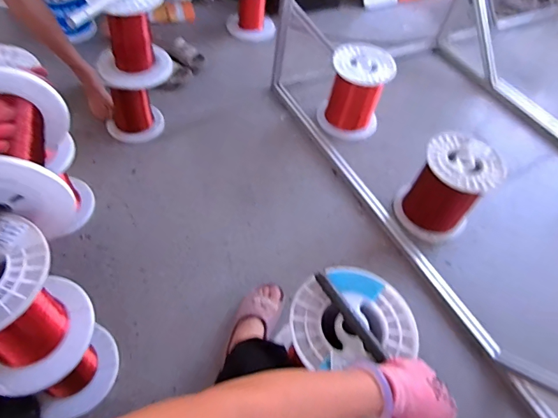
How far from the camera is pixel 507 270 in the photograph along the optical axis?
1167mm

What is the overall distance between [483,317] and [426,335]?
0.154 m

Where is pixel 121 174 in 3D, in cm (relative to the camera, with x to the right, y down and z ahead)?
(-48.9, -10.7, 119.3)

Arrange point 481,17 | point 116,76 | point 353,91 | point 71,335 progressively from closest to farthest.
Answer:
point 71,335 < point 116,76 < point 353,91 < point 481,17

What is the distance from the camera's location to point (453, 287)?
1098mm

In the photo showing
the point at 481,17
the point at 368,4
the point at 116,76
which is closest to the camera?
the point at 116,76

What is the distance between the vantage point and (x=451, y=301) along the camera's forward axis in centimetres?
106.5

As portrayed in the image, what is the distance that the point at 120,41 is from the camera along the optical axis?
106.4 centimetres

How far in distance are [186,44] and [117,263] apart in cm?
92.0

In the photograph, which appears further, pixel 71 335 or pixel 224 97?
pixel 224 97

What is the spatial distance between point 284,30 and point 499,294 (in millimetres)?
1011

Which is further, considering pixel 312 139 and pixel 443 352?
pixel 312 139

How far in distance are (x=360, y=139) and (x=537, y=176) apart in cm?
56.8

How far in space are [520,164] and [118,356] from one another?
133.9cm

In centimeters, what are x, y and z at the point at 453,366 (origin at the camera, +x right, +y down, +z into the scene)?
(41.6, 38.0, 100.4)

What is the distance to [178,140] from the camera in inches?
50.40

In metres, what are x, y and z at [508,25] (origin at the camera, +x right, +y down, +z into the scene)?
(1.036, -0.834, 1.913)

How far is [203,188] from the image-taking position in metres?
1.201

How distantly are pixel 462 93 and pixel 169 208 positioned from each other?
121.1cm

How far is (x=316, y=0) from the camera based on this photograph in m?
1.832

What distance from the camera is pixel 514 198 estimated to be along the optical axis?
130.2cm

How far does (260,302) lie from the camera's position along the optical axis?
3.085ft

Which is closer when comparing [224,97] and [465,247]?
[465,247]
